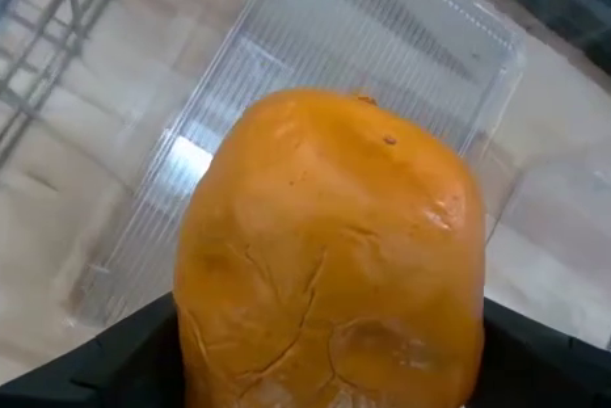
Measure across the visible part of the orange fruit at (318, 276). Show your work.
True size: about 5.6 cm
Endpoints: (175, 276), (483, 276)
Size in pixels = 483 - 175 = 308 px
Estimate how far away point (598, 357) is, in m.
0.066
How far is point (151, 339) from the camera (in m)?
0.075
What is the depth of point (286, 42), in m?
0.182
